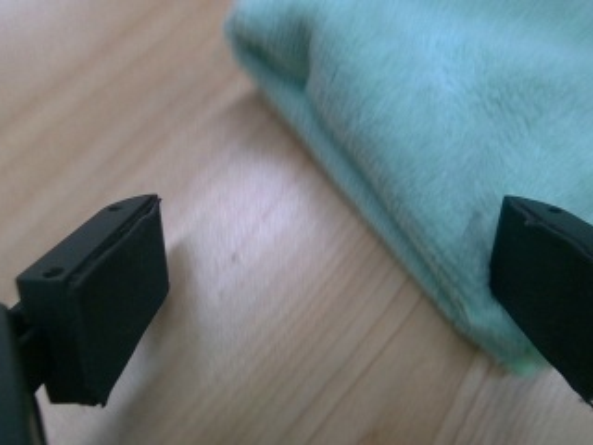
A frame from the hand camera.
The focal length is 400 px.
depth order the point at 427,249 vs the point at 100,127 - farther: the point at 100,127
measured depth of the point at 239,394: 9.8 cm
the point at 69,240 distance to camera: 7.2 cm
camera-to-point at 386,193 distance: 9.8 cm
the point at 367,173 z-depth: 10.0 cm
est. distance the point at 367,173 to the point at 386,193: 0.7 cm
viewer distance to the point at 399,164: 9.7 cm
